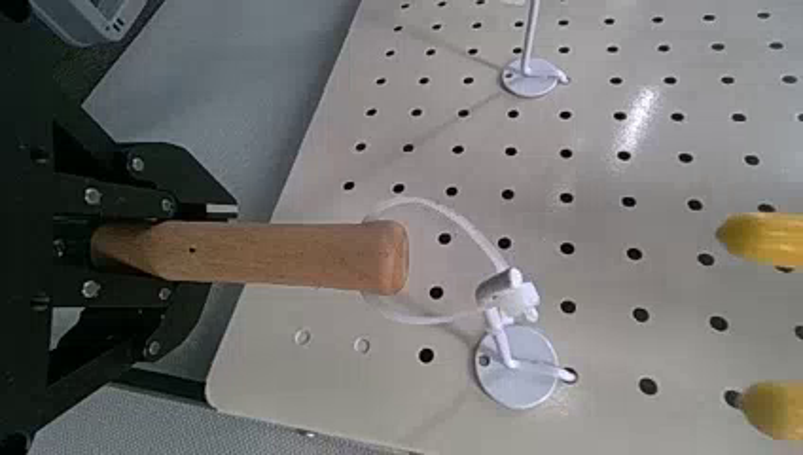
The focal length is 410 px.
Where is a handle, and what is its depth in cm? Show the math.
Pixel: (760, 236)
Edges: (759, 213), (759, 260)
Apparent span = 260 - 213 = 47 px
True span ≈ 1.1 cm
Depth = focal length · true span / apparent span = 410 · 1.1 / 47 = 9.6 cm
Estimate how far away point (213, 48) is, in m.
0.375
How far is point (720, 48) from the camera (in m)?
0.241
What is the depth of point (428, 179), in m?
0.225
